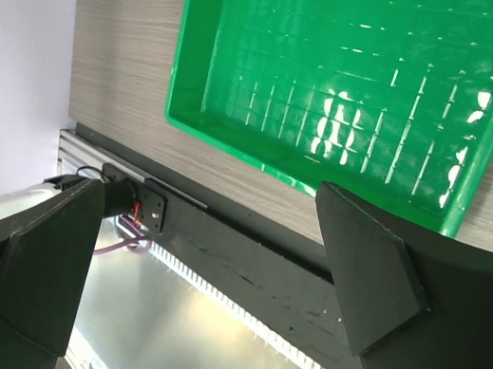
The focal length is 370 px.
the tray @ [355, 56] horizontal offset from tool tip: Right 151 mm.
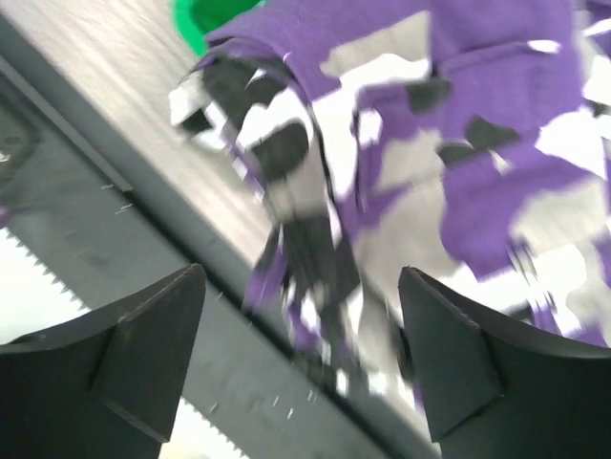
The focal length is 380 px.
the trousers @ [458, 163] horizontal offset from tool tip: Right 89 mm.
